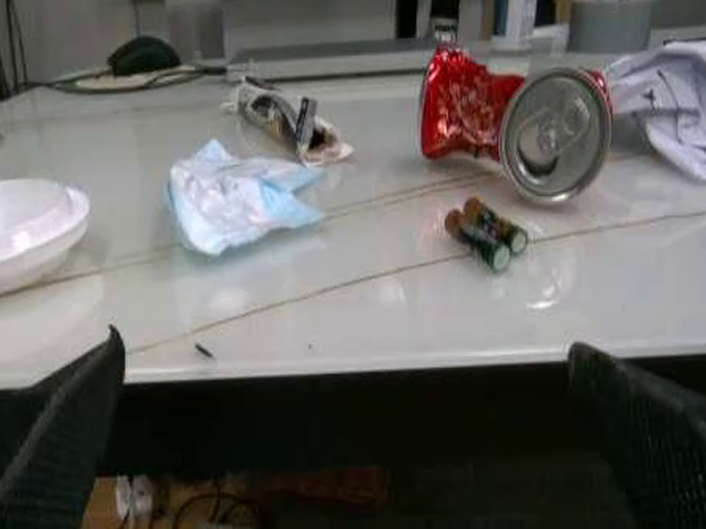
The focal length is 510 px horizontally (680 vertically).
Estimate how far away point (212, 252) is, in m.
0.25
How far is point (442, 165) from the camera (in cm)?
35.4
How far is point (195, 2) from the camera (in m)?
1.82
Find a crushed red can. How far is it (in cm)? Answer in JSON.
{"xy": [543, 124], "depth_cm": 27.8}
